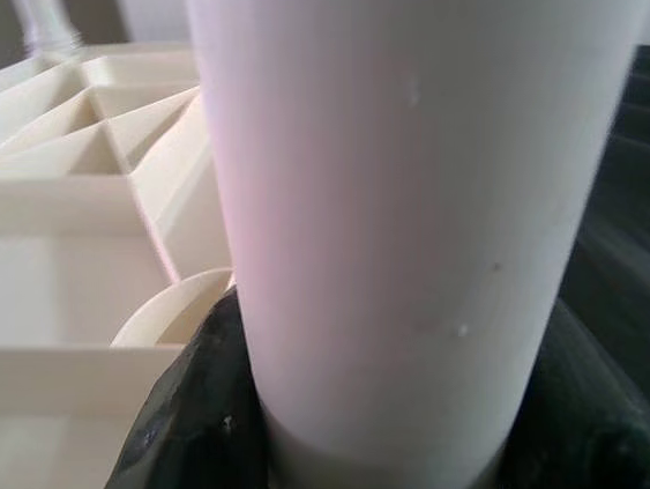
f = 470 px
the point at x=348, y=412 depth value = 2 inches
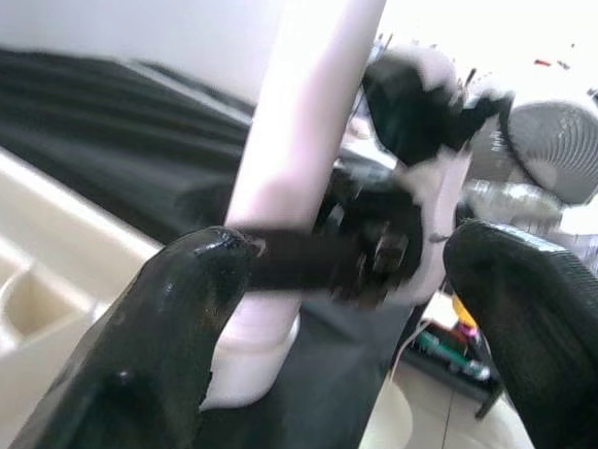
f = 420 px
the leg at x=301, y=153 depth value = 7 inches
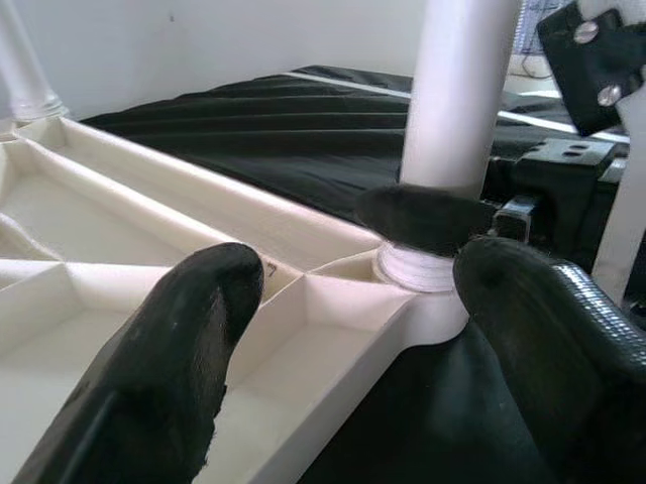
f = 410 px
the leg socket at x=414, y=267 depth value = 7 inches
